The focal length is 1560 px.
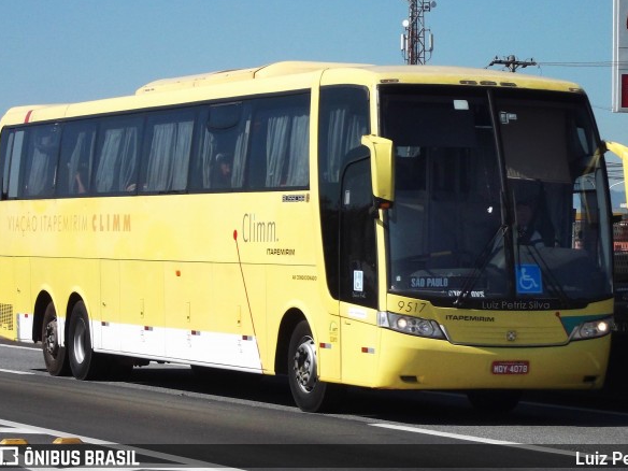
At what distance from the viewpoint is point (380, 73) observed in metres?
15.7

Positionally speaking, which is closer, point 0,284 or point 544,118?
point 544,118

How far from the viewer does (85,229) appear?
2214 cm

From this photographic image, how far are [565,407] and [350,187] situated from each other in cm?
398

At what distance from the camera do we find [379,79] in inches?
614

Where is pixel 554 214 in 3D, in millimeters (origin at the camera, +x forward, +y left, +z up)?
(15584, -2403, 210)

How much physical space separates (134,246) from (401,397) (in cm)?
425

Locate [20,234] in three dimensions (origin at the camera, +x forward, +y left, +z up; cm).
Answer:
(2424, 455, 1)

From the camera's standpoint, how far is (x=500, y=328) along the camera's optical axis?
15.2 meters

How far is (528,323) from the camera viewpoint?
602 inches

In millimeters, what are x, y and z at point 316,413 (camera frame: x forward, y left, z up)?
(16482, -28, -1881)

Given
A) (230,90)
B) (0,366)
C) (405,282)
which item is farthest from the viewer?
(0,366)

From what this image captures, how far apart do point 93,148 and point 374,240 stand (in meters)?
7.67

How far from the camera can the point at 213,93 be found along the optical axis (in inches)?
752

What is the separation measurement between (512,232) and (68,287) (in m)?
9.25

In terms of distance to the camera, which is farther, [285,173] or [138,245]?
[138,245]

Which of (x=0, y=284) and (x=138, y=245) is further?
(x=0, y=284)

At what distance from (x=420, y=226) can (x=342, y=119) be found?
1.61m

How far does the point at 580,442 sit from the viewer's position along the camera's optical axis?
13652mm

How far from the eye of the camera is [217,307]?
740 inches

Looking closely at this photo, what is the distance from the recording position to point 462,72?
16168mm

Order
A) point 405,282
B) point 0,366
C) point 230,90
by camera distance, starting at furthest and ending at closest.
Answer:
point 0,366
point 230,90
point 405,282

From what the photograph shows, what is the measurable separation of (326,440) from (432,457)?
4.88ft
